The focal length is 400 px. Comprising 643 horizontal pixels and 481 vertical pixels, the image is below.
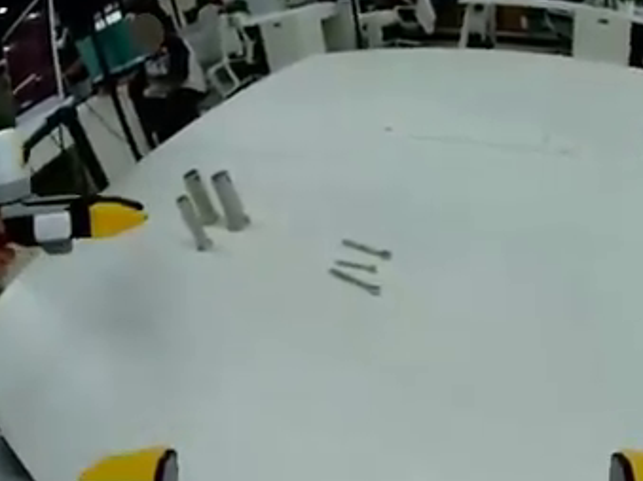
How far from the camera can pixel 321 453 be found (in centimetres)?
21.5

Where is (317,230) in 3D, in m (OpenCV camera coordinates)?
(-0.004, -0.010, 0.396)

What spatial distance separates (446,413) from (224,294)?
0.22 meters

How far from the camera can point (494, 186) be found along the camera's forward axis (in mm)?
395

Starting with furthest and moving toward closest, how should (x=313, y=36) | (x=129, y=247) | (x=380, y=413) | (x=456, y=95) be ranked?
(x=313, y=36), (x=456, y=95), (x=129, y=247), (x=380, y=413)

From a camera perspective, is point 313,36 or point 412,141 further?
point 313,36

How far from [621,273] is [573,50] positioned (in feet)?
9.11

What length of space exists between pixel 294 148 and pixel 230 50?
3152 millimetres

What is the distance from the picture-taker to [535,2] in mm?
2363

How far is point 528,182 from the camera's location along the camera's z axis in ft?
1.28

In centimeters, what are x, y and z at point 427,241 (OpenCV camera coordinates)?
(9.3, 0.0, 34.6)

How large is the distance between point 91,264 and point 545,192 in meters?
0.54

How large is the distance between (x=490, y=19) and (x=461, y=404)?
5245 mm

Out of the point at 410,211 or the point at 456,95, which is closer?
the point at 410,211

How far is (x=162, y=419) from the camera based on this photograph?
25.8 cm

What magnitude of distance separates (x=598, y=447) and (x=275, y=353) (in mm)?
228

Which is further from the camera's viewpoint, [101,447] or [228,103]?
[228,103]

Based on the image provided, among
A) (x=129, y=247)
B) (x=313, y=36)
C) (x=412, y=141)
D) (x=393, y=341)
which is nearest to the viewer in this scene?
(x=393, y=341)

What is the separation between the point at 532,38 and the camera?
402.2 centimetres

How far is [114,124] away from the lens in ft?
6.28

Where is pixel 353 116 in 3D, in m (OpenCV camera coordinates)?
(0.049, -0.203, 0.633)

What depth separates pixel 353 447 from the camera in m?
0.21

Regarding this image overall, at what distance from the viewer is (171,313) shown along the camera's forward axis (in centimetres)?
34.8
